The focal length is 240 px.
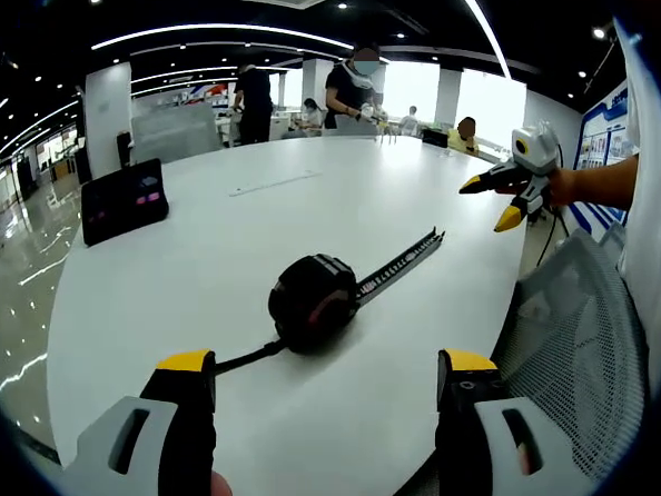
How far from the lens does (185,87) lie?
4.546m

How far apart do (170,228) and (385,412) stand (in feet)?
1.561

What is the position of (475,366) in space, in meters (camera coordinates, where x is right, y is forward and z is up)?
(0.067, 0.084, -0.056)

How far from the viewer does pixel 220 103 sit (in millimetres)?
5214

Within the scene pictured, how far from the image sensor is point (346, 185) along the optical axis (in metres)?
0.639

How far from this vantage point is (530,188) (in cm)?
26.2

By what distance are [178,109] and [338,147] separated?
86.4cm

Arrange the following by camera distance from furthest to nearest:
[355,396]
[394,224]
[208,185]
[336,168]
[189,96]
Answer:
[189,96], [336,168], [208,185], [394,224], [355,396]

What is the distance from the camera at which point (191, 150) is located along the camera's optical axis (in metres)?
0.957

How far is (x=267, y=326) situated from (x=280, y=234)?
0.193 meters

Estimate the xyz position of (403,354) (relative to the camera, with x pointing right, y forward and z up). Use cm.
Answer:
(7.8, 22.8, -11.5)

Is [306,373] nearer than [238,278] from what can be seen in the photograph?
Yes

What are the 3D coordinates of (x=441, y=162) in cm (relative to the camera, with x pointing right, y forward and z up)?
(59.2, 110.4, 45.5)

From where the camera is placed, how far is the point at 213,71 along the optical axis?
461.3cm

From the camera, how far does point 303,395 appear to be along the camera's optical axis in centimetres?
18.7

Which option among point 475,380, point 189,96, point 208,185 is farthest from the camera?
point 189,96

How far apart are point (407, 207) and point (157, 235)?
0.563 meters

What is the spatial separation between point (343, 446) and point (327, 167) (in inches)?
30.42

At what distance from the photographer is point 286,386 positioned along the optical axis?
0.192m

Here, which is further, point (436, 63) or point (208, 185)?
point (436, 63)

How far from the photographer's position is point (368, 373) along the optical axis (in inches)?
8.30

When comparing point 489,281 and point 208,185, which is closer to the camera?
point 489,281

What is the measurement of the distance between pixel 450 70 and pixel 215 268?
20.786 ft
